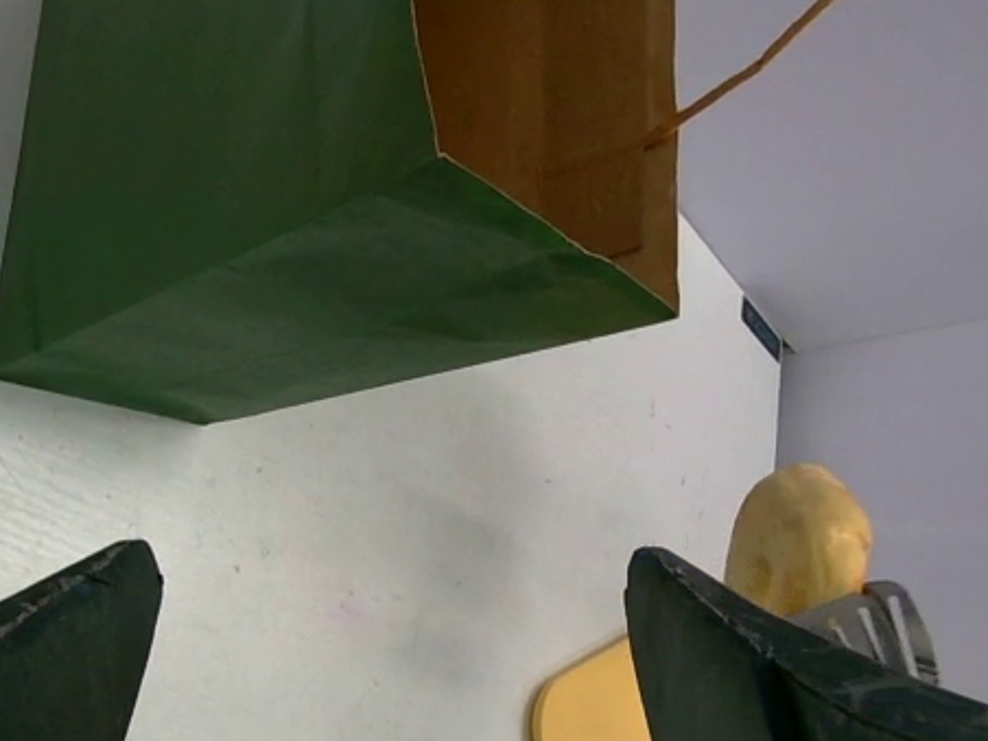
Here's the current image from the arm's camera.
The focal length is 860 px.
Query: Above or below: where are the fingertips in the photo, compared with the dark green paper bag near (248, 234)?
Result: The fingertips appear below the dark green paper bag near (248, 234) in the photo.
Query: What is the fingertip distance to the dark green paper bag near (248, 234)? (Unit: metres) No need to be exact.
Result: 0.12m from the fingertips.
